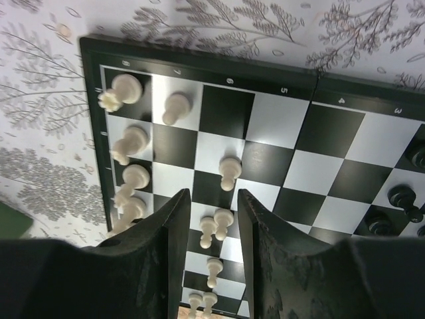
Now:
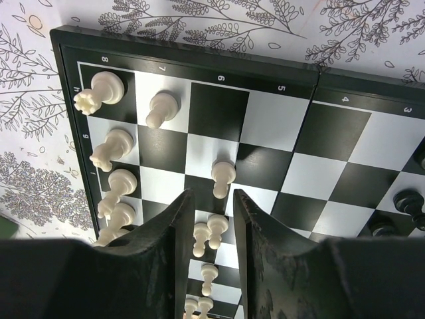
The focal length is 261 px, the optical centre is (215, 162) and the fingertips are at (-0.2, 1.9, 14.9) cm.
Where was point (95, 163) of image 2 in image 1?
[115, 157]
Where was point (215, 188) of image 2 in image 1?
[222, 182]
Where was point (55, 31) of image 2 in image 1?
[84, 39]
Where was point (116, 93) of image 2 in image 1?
[135, 93]
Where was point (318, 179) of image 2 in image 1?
[317, 175]
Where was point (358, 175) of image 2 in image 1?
[355, 171]
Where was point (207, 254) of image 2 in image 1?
[212, 248]
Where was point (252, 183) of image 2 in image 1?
[256, 179]
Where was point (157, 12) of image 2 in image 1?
[173, 22]
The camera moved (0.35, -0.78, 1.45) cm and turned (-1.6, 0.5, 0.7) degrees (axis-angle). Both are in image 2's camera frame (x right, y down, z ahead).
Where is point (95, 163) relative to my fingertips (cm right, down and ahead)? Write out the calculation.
In image 1: (115, 157)
Lens distortion: small
Without the rotation = (115, 157) rotated by (1.6, -0.5, -0.7) degrees = (112, 151)
Parallax in x = 112 − 95 = 17 px
Pixels from centre = 112 − 215 = -103 px
Depth = (focal length × move right − pixels from centre × move ahead) / parallax = (261 × 0.35 − (-103) × 1.45) / 17 = (91.35 − (-149.35)) / 17 = 240.7 / 17 = 14.2 cm
Right of the camera = (x − centre x) × depth / focal length = (95 − 215) × 14.2 / 261 = -6.5 cm
Down from the camera = (y − centre y) × depth / focal length = (163 − 162) × 14.2 / 261 = 0.1 cm
Offset = (right, down, depth) − fingertips = (-6.5, 0.1, 14.2) − (-0.2, 1.9, 14.9) = (-6.3, -1.8, -0.7) cm
Would closing now pinch that exact spot? no
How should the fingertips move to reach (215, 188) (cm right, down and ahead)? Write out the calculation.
In image 1: (222, 182)
Lens distortion: small, but the point shifts too little to triangulate reliably
Depth by eye ≈ 15.3 cm
Right of the camera = (x − centre x) × depth / focal length = (215 − 215) × 15.3 / 261 = 0.0 cm
Down from the camera = (y − centre y) × depth / focal length = (188 − 162) × 15.3 / 261 = 1.5 cm
Offset = (right, down, depth) − fingertips = (0.0, 1.5, 15.3) − (-0.2, 1.9, 14.9) = (0.2, -0.4, 0.4) cm
Would closing now pinch that exact spot? maybe
